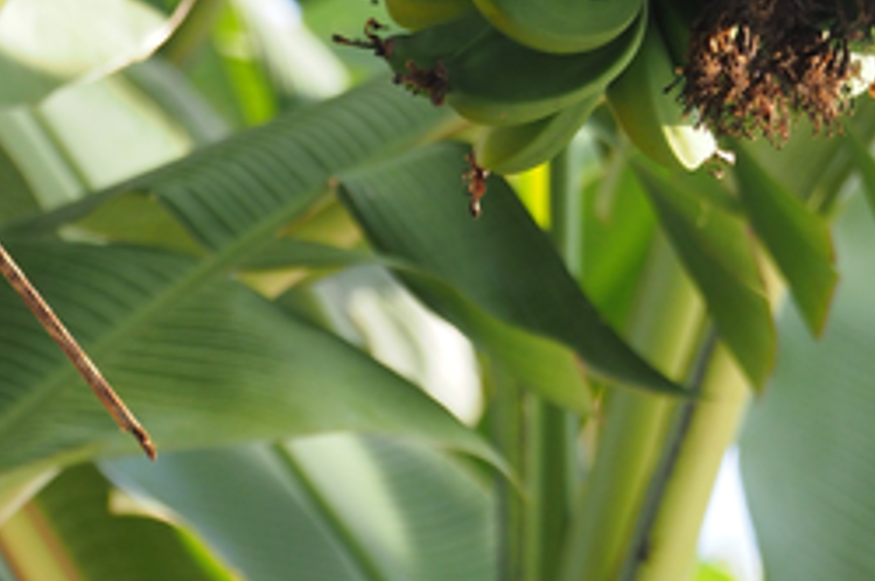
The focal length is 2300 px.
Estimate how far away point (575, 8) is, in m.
1.341
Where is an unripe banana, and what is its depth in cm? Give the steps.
Pixel: (502, 71)
Endpoints: (386, 61), (617, 75)
Size in pixels = sqrt((617 - 386)**2 + (75 - 61)**2) = 231 px
True size ~ 14.1 cm
Distance = focal length * true size / size in pixels = 2300 * 14.1 / 231 = 140.4 cm
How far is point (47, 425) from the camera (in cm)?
169.6
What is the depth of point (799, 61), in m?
1.300
